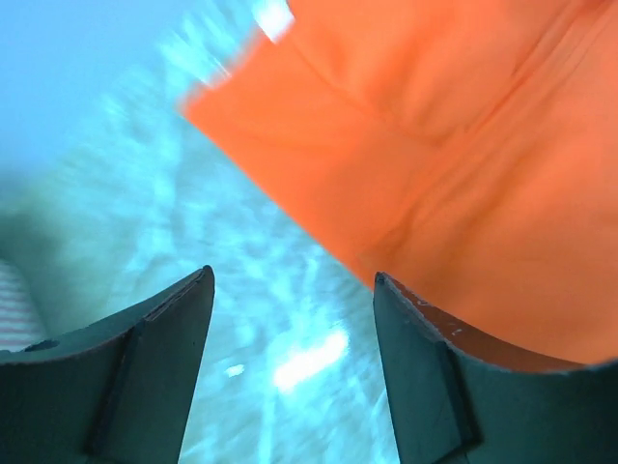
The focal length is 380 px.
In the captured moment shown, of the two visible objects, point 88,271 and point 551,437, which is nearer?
point 551,437

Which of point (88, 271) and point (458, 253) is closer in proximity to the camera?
point (458, 253)

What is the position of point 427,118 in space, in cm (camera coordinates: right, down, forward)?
(8.1, -7.8, 25.4)

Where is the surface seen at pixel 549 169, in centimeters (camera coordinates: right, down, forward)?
(14.6, -3.9, 22.5)

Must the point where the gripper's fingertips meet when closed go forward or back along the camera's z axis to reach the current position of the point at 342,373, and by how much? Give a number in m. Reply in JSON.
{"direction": "forward", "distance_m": 0.097}

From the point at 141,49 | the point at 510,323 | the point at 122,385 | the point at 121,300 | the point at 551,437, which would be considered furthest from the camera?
the point at 141,49

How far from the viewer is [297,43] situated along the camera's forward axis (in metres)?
0.30

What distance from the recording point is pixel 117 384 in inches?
3.03

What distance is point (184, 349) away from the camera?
0.386ft

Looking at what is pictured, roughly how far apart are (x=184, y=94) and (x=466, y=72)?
8.91 inches

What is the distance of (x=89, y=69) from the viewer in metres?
0.32

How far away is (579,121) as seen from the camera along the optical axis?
223 mm

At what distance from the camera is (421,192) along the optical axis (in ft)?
0.80

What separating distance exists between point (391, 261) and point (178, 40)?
275mm

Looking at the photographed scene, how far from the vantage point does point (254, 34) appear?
1.023 ft

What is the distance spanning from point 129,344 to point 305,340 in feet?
0.61

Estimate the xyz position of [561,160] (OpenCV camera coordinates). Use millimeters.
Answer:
(152, -44, 224)

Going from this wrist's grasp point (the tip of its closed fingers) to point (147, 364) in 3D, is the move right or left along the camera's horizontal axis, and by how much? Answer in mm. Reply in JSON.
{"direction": "left", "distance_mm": 33}

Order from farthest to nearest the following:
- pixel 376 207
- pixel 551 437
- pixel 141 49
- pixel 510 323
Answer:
pixel 141 49 → pixel 376 207 → pixel 510 323 → pixel 551 437

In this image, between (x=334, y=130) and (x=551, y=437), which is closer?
(x=551, y=437)

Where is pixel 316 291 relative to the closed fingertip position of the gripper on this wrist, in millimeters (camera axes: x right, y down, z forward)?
(12, 22, 112)

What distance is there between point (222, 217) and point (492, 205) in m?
0.19

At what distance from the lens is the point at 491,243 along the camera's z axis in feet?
0.73

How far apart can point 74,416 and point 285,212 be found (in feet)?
0.72

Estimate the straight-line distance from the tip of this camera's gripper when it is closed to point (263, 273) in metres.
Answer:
0.13

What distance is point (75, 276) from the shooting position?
1.098 feet

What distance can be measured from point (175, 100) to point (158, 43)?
0.06 meters
